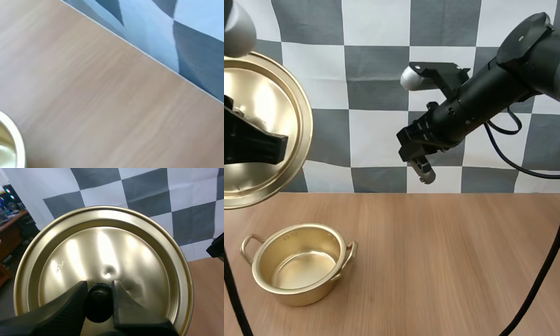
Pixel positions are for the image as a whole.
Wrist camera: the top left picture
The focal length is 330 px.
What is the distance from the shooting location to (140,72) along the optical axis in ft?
1.373

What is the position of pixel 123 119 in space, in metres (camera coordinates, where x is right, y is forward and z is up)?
(0.014, 0.389, -0.042)

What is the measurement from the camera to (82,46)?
45.3 centimetres

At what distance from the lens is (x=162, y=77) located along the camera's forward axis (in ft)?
1.344

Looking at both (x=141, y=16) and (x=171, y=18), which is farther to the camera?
(x=141, y=16)

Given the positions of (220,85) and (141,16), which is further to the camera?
(141,16)

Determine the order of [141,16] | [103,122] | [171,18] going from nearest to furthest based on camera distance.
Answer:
[103,122], [171,18], [141,16]

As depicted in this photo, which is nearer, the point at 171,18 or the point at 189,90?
the point at 189,90

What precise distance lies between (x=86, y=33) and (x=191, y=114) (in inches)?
7.26

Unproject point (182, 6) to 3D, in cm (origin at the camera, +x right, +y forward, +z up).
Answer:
(8.4, 40.3, 9.1)

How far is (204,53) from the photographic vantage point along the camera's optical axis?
41.1 centimetres

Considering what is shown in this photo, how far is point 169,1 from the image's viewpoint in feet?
1.372

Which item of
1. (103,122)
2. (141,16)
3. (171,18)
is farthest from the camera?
(141,16)

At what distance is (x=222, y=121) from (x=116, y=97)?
0.420 feet

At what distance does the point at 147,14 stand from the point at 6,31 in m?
0.202

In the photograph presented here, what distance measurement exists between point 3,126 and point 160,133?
17.3cm

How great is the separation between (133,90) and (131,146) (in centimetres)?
7.3

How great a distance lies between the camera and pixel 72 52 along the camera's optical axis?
450mm

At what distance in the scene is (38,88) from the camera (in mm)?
429

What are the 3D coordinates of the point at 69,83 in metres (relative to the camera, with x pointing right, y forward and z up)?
(-0.054, 0.425, 0.000)

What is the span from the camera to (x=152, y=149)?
364 millimetres

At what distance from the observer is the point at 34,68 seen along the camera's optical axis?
447 millimetres

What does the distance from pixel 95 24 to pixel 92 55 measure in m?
0.051
